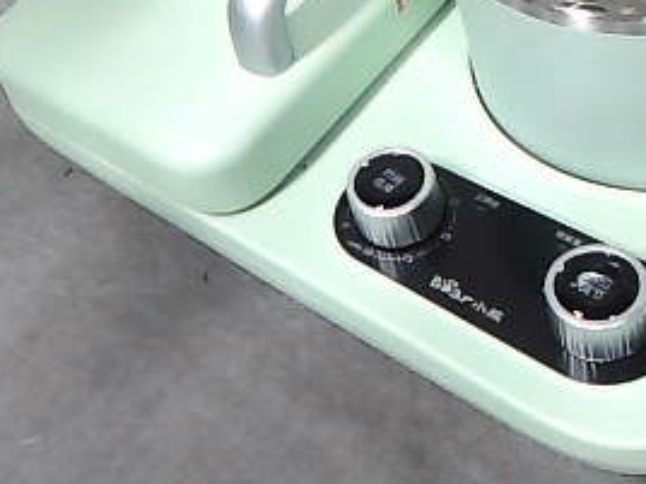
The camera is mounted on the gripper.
Guess how far the surface at 336,234 is from the lens. [centimeters] Round it.
40 cm
Guess how far the surface at 44,456 is from the lens. [centimeters] Round it.
45 cm
Guess how far the surface at 251,61 is from the lens. [centimeters] Round it.
41 cm
Guess how far the surface at 594,87 is from the lens. [centimeters] Round it.
35 cm
Guess how far the surface at 468,422 is from the lens. [centimeters] Round it.
41 cm
